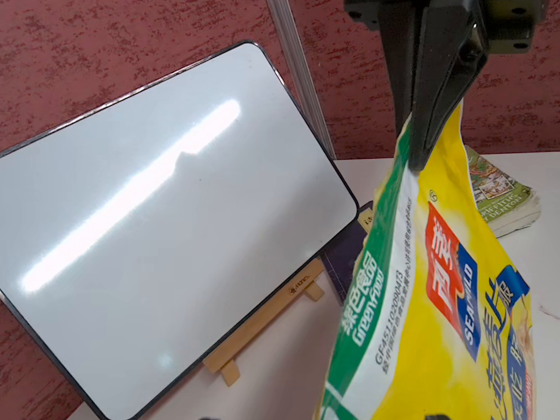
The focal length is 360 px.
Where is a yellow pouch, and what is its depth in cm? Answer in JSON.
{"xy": [433, 349], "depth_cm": 17.0}
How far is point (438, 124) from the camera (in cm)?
19.4
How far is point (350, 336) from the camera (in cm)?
12.7
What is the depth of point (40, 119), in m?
0.463
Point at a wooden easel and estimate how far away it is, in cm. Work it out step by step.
Position in the image: (219, 360)
Endpoints: (219, 370), (323, 267)
Size in the image = √((323 − 219)² + (370 − 267)²) = 146 px
Real size ≈ 18.1 cm
Depth = focal length × real size / size in the image = 360 × 18.1 / 146 = 44.6 cm
